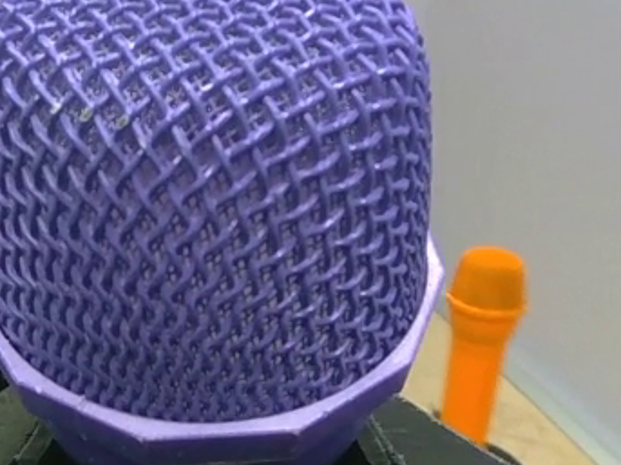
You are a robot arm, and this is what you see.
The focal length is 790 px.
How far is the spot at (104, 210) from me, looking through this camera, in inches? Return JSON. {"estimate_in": 2.6}
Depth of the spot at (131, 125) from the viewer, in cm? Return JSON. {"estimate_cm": 6.4}
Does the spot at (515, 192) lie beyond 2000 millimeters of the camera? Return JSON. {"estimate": false}
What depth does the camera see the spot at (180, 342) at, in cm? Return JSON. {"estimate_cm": 6.8}
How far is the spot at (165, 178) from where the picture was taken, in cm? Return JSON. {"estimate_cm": 6.4}
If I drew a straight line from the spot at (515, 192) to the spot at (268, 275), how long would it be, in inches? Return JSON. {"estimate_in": 34.2}
